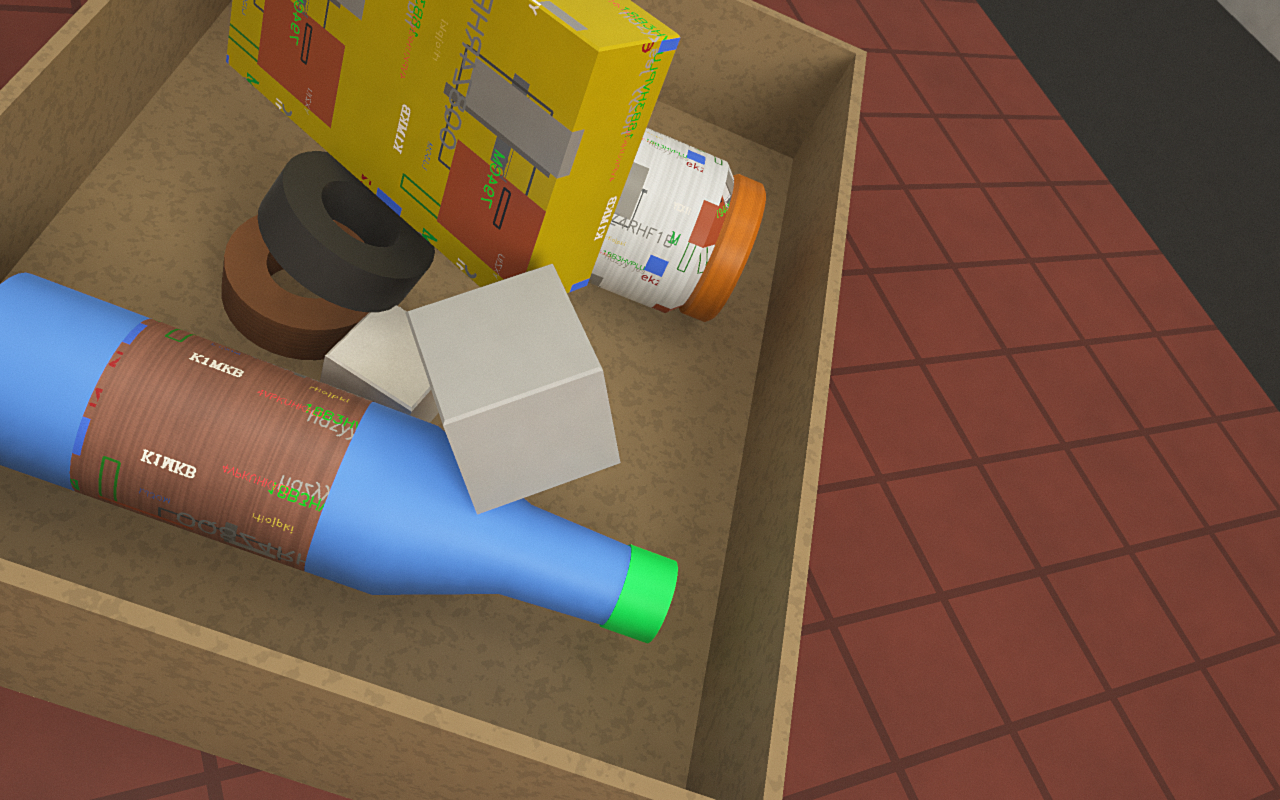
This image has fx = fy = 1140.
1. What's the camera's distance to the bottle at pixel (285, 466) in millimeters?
347 mm
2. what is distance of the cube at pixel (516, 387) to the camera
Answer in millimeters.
333 mm
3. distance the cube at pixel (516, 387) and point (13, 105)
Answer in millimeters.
197 mm
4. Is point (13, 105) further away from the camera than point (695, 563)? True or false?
false
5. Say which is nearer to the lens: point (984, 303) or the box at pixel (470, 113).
the box at pixel (470, 113)
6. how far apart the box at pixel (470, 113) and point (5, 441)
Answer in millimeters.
173 mm
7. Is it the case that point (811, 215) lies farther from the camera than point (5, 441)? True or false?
true
